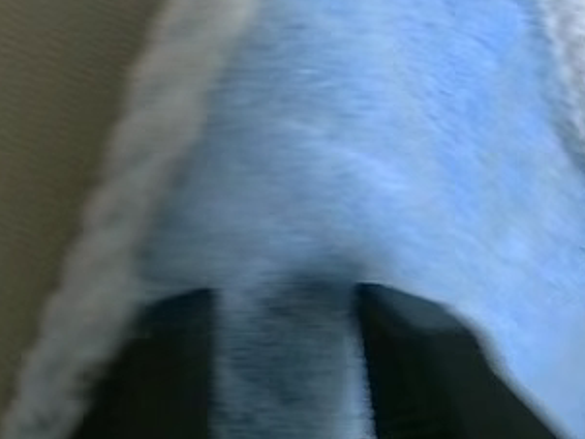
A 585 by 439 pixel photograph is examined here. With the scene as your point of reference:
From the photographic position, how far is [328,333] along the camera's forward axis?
0.104 m

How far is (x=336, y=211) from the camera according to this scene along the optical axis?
0.332ft

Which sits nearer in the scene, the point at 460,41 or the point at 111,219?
the point at 111,219

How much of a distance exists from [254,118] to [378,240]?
0.091 ft

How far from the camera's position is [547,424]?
0.246ft

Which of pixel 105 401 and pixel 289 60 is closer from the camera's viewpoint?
pixel 105 401

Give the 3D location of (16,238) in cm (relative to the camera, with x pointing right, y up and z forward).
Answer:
(-3.0, -0.2, 7.9)

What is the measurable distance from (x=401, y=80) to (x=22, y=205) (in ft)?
0.186

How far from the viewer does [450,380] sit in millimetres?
77

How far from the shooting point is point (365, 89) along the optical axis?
10.3 cm

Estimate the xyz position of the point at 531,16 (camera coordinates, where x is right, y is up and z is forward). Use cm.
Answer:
(4.0, 3.4, 13.5)

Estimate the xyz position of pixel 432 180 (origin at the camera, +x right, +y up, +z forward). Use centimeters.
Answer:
(2.1, 0.6, 11.9)

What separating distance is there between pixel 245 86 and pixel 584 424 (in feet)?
0.481

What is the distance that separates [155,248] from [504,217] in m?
0.076

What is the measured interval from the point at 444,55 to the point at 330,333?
0.046m

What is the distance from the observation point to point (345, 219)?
4.04 inches

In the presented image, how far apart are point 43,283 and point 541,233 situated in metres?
0.106

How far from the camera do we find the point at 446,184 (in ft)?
0.402

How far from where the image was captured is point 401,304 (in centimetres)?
9.0

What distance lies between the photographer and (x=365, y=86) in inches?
4.04

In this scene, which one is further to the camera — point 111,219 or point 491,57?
point 491,57
